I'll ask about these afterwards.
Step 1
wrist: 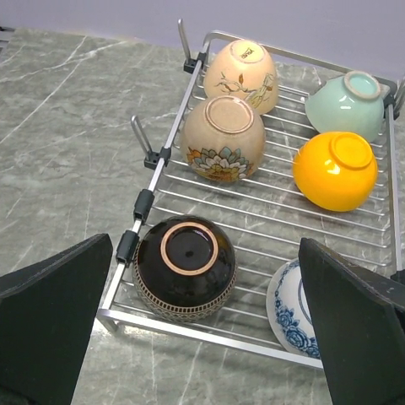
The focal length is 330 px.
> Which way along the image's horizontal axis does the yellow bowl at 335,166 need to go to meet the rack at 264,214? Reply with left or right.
Left.
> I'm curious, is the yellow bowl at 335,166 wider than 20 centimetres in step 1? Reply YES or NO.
NO.
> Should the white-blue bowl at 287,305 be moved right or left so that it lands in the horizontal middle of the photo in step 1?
Left.
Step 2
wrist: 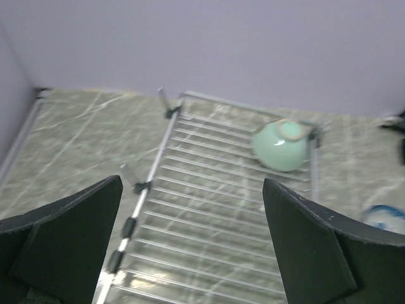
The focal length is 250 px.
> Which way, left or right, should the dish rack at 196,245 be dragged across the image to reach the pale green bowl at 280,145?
Right.
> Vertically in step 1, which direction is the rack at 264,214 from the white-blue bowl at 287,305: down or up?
Up.
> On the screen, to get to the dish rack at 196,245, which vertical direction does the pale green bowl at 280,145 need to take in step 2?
Down.
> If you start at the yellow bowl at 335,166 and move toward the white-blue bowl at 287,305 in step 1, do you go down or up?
Down.
